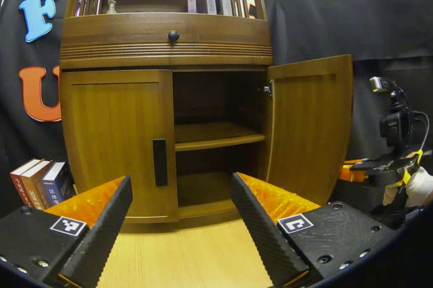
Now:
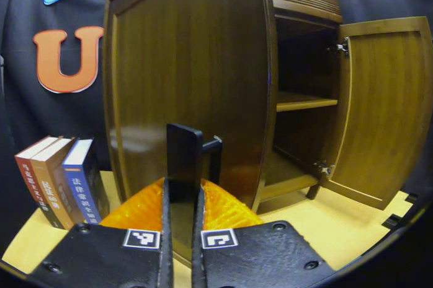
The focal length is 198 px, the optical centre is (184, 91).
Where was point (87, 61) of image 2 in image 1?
hidden
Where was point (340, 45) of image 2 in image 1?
[266, 87]
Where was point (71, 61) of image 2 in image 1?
[51, 95]
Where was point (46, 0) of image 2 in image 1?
[27, 38]
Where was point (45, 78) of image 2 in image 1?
[30, 108]
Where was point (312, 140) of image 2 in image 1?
[249, 167]
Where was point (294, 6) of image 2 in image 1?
[211, 59]
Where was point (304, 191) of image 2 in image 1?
hidden
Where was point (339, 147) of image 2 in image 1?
[266, 176]
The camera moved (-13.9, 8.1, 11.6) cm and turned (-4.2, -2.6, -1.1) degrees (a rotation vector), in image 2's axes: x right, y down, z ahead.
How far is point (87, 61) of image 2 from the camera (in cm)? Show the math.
Same point in image 1: hidden, so can't triangulate
Depth by eye ≈ 68.4 cm
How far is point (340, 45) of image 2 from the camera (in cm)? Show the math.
Same point in image 1: (266, 87)
Lens distortion: too large to triangulate
Depth by eye ≈ 35.6 cm
